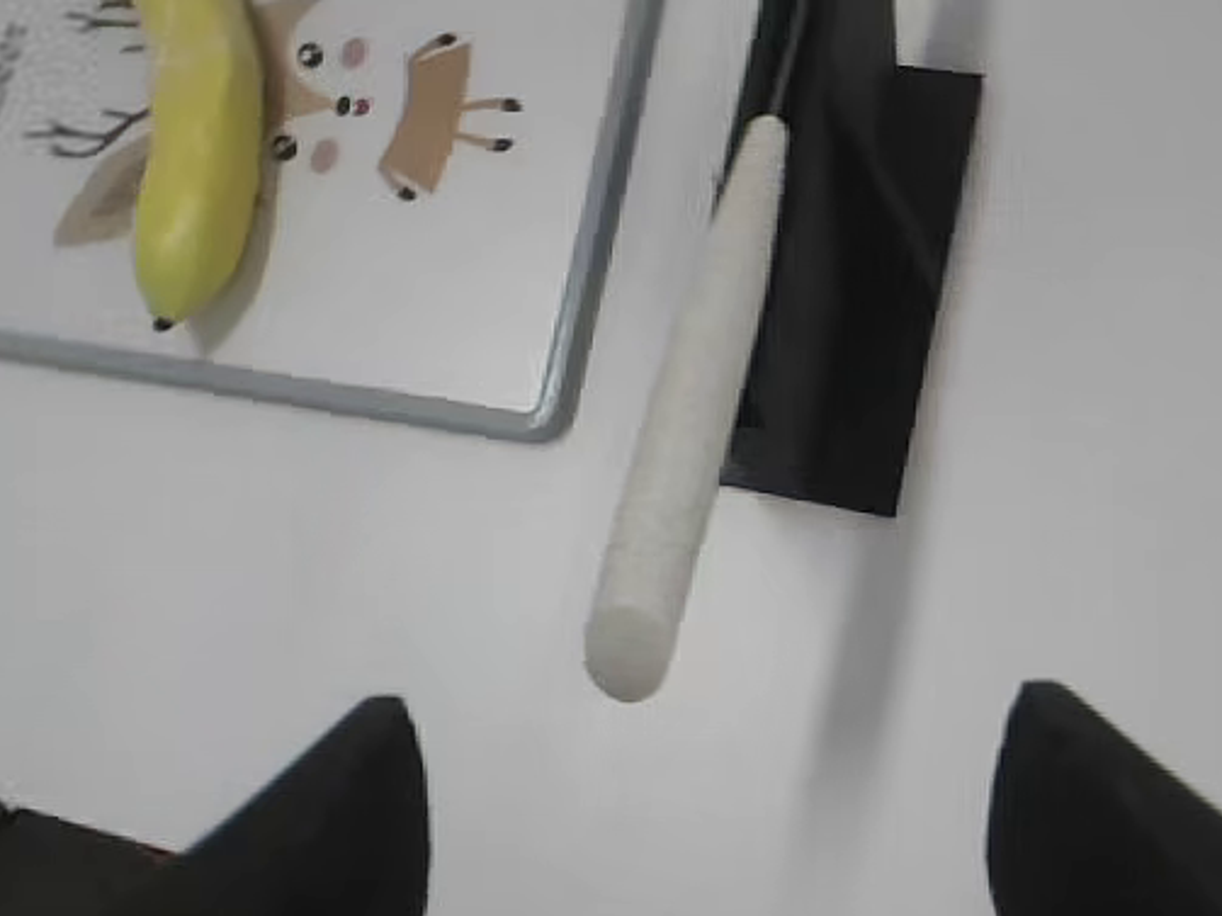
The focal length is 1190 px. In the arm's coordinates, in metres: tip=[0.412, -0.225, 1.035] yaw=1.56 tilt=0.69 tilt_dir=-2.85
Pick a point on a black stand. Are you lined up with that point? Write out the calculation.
Black stand: pixel (853, 292)
Where the gripper would land, going straight down: (898, 802)
Gap right in the picture ≈ -0.006 m
Gap up in the picture ≈ 0.161 m
Picture right, in the arm's axes = (cos(yaw), sin(yaw)) = (cos(1.56), sin(1.56)) = (0.011, 1.000)
Picture up, in the arm's axes = (-sin(yaw), cos(yaw)) = (-1.000, 0.011)
Move = gap right × picture right + gap up × picture up = -0.006 × (0.011, 1.000) + 0.161 × (-1.000, 0.011) = (-0.161, -0.004) m
Target = tip + move = (0.412, -0.225) + (-0.161, -0.004) = (0.251, -0.229) m
Distance to move = √((-0.161)² + (-0.004)²) = 0.161 m
Lined up (within 0.02 m)? 0.161 ≥ 0.02, so no
